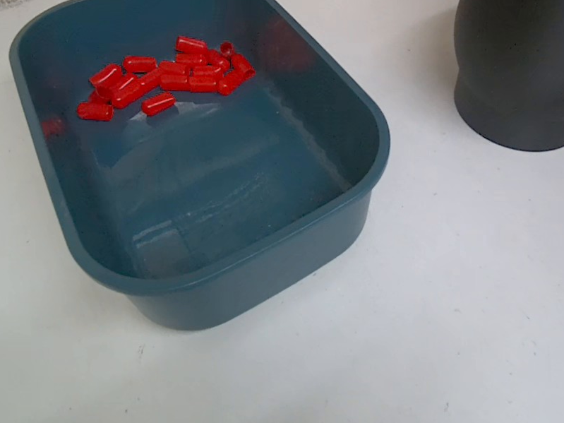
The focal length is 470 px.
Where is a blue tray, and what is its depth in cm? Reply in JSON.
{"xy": [208, 200], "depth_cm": 30.3}
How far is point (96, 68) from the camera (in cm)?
35.2
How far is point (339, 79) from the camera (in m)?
0.277
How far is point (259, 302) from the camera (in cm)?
25.6
